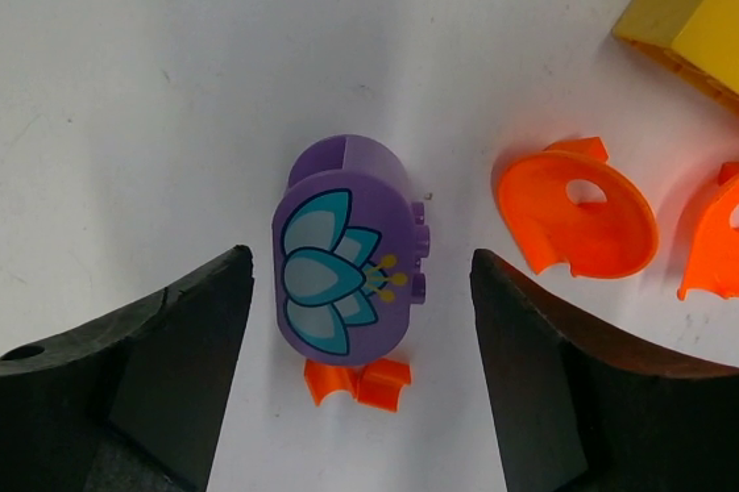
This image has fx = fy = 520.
lateral gap to the purple-and-yellow brick seen at (731, 1): Right by 8 centimeters.
depth at the purple-and-yellow brick seen at (731, 1): 11 centimeters.
